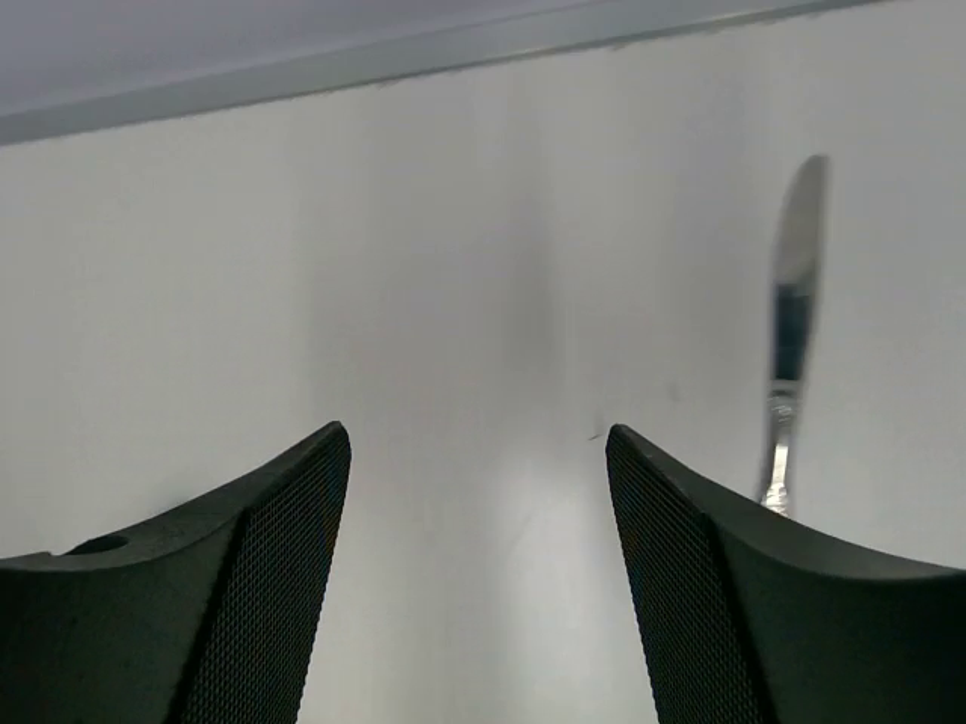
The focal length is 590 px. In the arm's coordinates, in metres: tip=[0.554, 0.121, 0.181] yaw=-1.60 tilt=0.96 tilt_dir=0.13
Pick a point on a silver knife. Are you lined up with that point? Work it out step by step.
Silver knife: at (796, 272)
Where the gripper would land if lowered straight down: (550, 416)
Error right in the picture ≈ 0.124 m
Error up in the picture ≈ 0.074 m
Picture right, in the arm's axes = (cos(yaw), sin(yaw)) = (cos(-1.60), sin(-1.60)) = (-0.029, -1.000)
Picture up, in the arm's axes = (-sin(yaw), cos(yaw)) = (1.000, -0.029)
Move = error right × picture right + error up × picture up = 0.124 × (-0.029, -1.000) + 0.074 × (1.000, -0.029) = (0.070, -0.126) m
Goal = tip + move = (0.554, 0.121) + (0.070, -0.126) = (0.624, -0.005) m
Length of the move = √(0.070² + (-0.126)²) = 0.144 m
Lined up (within 0.02 m)? 0.144 ≥ 0.02, so no
